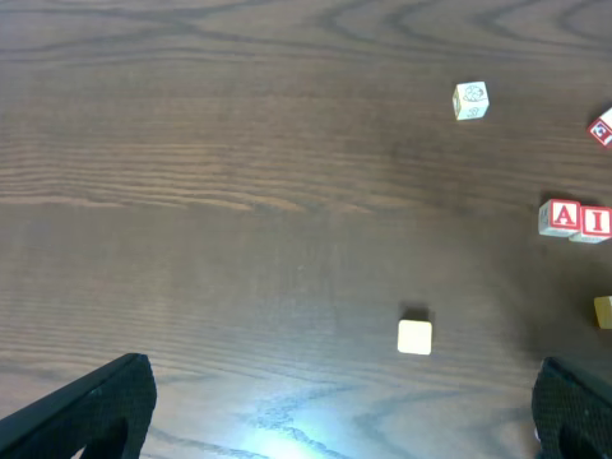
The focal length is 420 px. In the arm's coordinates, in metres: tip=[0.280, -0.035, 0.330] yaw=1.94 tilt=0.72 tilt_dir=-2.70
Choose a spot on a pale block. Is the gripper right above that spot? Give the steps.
Pale block: at (415, 329)
Spot straight below the gripper: (359, 348)
Gap right in the image ≈ 0.053 m
Gap up in the image ≈ 0.019 m
Image right, in the arm's axes = (cos(yaw), sin(yaw)) = (cos(1.94), sin(1.94)) = (-0.361, 0.933)
Image up, in the arm's axes = (-sin(yaw), cos(yaw)) = (-0.933, -0.361)
Move = gap right × image right + gap up × image up = 0.053 × (-0.361, 0.933) + 0.019 × (-0.933, -0.361) = (-0.037, 0.043) m
New position = tip + move = (0.280, -0.035) + (-0.037, 0.043) = (0.243, 0.008) m
Length of the move = √((-0.037)² + 0.043²) = 0.057 m
Lined up (within 0.02 m)? 0.057 ≥ 0.02, so no
